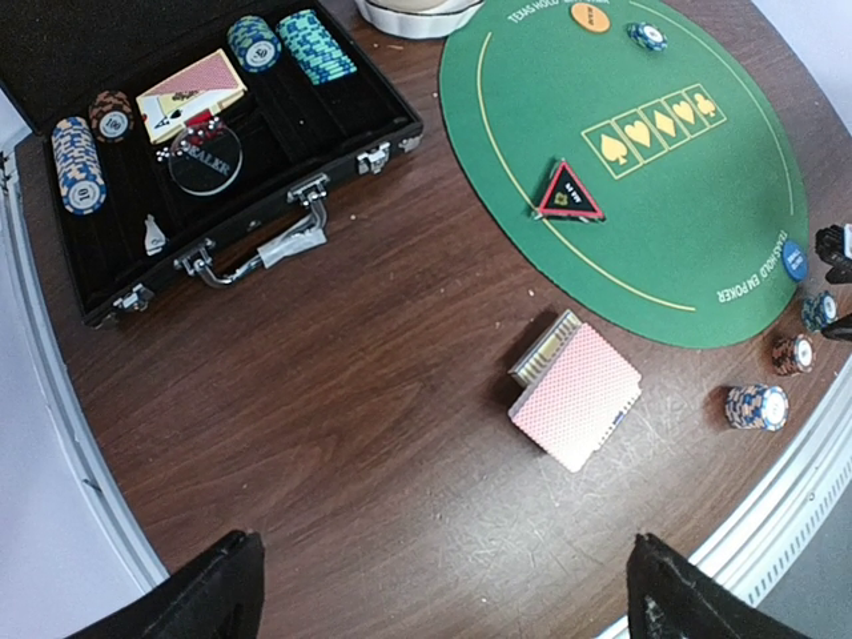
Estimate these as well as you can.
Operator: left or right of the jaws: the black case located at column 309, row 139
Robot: left
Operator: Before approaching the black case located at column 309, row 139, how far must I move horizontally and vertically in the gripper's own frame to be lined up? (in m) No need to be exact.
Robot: left: 0.11 / up: 0.09
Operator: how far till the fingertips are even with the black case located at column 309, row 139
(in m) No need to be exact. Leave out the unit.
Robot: 0.29
